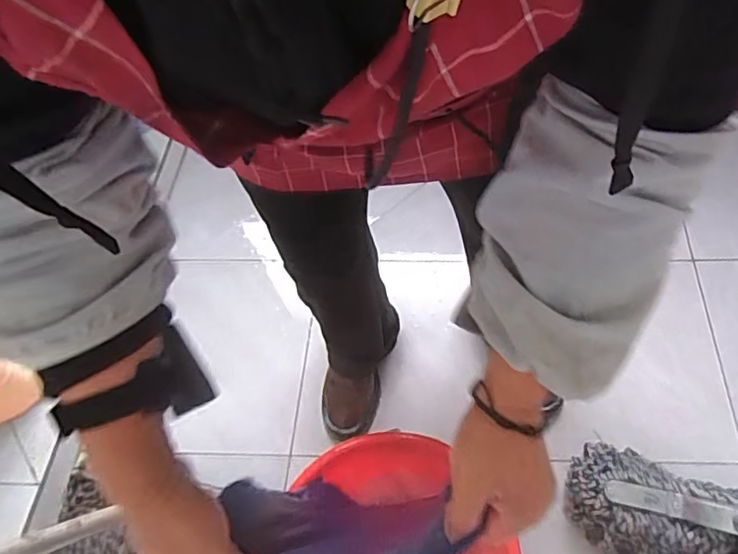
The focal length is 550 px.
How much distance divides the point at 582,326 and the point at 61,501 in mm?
969

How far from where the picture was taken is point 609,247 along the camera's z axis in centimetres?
29.9

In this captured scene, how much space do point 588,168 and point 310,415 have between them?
0.857m

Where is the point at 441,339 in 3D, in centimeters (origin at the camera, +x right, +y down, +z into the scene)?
(14.7, 12.1, 108.1)

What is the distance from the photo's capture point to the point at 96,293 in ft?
1.142

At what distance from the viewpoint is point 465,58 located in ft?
0.645

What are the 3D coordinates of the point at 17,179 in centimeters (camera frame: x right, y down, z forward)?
(-12.5, -3.6, 21.1)

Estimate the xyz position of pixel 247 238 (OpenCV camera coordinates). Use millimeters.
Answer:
(-249, -85, 1190)

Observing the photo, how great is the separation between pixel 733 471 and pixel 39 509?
44.82 inches

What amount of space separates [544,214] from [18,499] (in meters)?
1.007

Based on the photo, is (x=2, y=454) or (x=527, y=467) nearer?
(x=527, y=467)

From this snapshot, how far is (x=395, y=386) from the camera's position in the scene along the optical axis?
1062mm

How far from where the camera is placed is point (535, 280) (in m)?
0.317

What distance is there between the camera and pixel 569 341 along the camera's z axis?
32.1 centimetres

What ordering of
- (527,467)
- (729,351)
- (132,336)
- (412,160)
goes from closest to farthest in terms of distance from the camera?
1. (527,467)
2. (132,336)
3. (412,160)
4. (729,351)

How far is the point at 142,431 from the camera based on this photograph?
1.289ft

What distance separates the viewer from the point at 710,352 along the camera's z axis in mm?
990

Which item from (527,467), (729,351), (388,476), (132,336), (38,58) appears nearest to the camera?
(38,58)

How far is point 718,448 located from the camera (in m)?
0.917

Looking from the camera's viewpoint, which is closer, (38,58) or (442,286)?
(38,58)

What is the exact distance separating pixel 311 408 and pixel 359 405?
99mm

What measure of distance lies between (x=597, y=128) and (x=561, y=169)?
2.9 centimetres

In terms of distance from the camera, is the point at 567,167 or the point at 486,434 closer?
the point at 567,167
